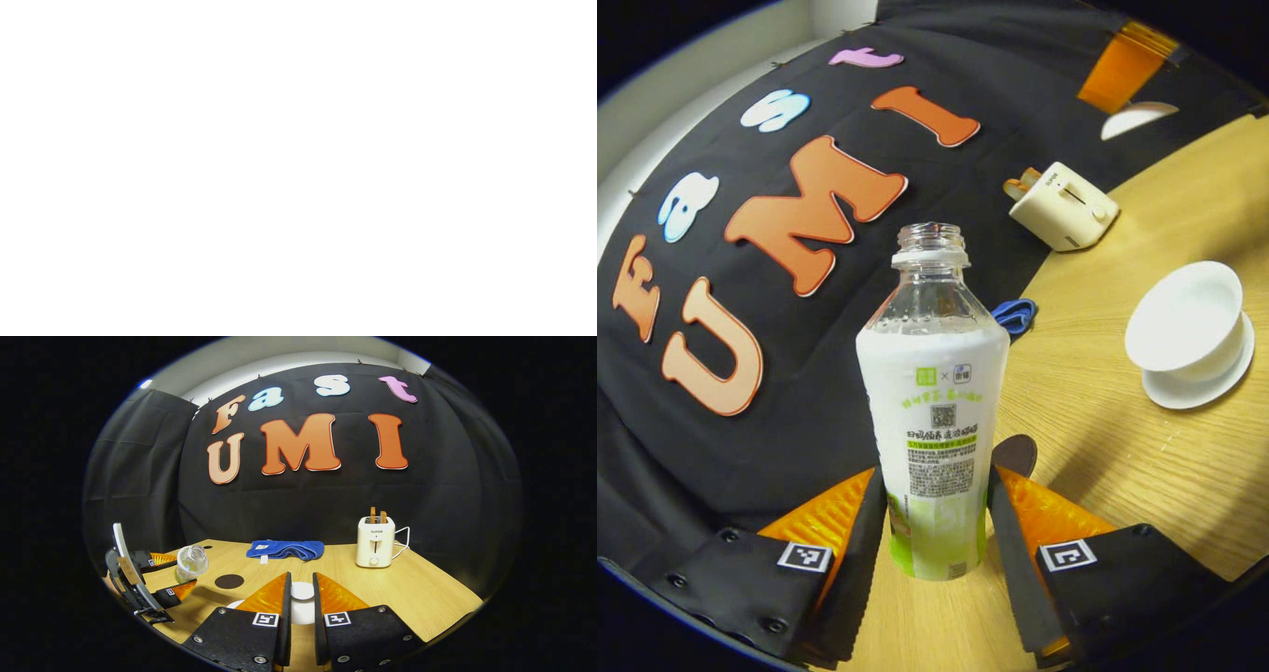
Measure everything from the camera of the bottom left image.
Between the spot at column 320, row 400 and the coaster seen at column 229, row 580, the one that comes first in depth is the coaster seen at column 229, row 580.
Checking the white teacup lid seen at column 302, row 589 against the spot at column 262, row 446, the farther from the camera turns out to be the spot at column 262, row 446.
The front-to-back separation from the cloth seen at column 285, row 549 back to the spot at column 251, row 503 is 13.4cm.
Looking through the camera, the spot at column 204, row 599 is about 26.1cm away.
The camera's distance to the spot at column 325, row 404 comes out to 54.6cm.
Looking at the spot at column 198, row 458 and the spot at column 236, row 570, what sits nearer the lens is the spot at column 236, row 570.
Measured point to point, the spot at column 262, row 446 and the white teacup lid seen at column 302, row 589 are 72.0cm apart.
